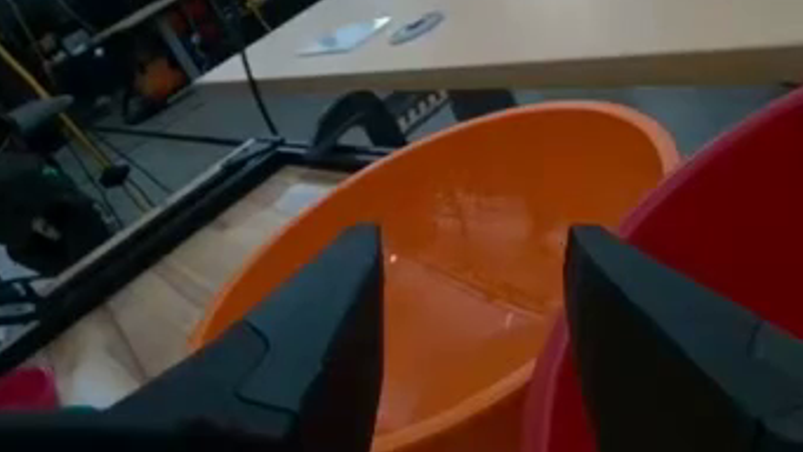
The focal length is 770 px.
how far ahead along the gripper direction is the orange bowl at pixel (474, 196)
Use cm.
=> 27.0 centimeters
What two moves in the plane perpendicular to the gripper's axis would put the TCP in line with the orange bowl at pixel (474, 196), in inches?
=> Right by 1.2 inches and down by 4.8 inches
